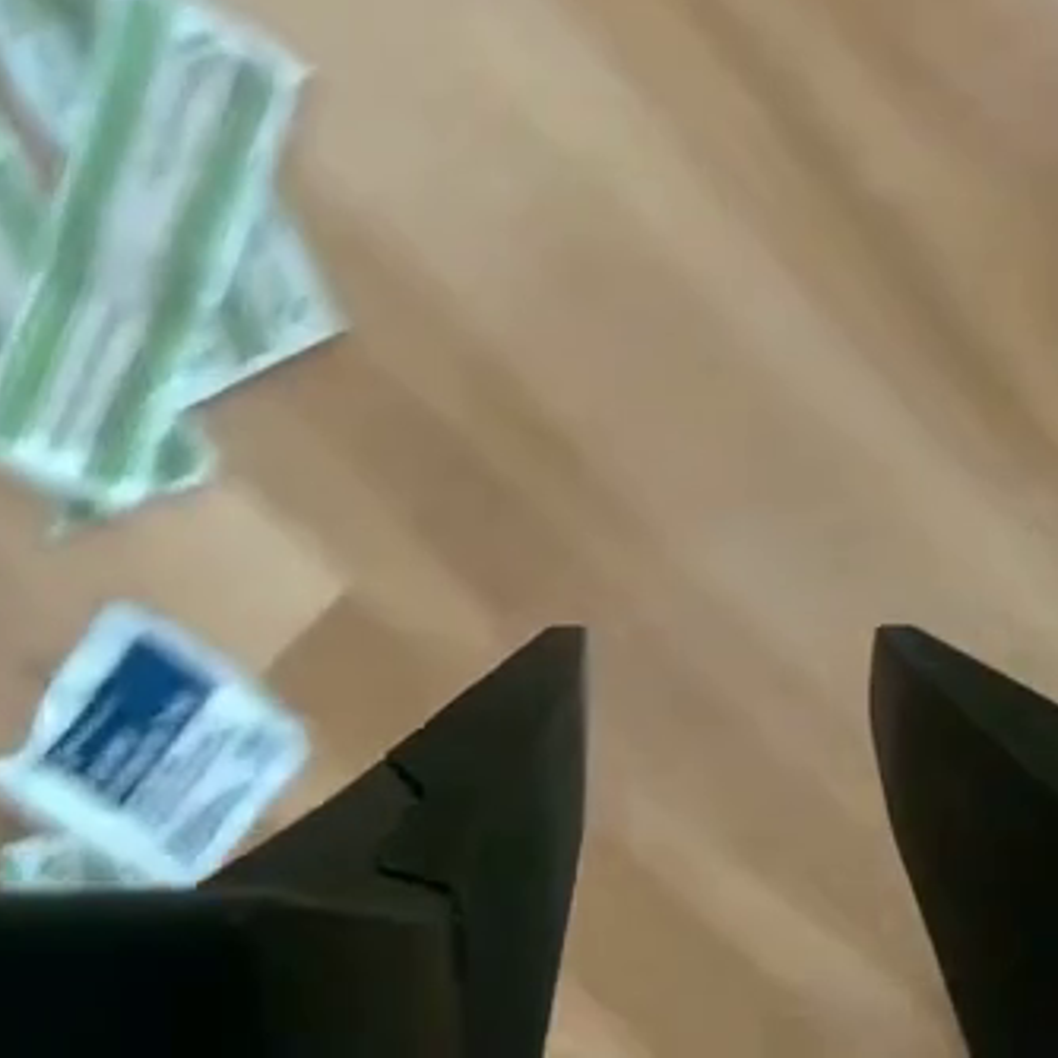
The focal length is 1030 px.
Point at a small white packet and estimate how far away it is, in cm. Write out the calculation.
Pixel: (153, 768)
Endpoints: (52, 683), (244, 828)
Apparent span = sqrt((244 - 52)^2 + (828 - 683)^2) = 241 px
True span ≈ 4.7 cm
Distance from the camera = focal length * true span / apparent span = 1030 * 4.7 / 241 = 20.1 cm
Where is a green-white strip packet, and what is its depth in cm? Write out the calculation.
Pixel: (166, 191)
Endpoints: (61, 493), (213, 13)
Apparent span = sqrt((213 - 61)^2 + (493 - 13)^2) = 503 px
True span ≈ 8.9 cm
Distance from the camera = focal length * true span / apparent span = 1030 * 8.9 / 503 = 18.2 cm
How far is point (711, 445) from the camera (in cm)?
18.7
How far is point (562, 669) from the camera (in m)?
0.093
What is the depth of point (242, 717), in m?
0.200
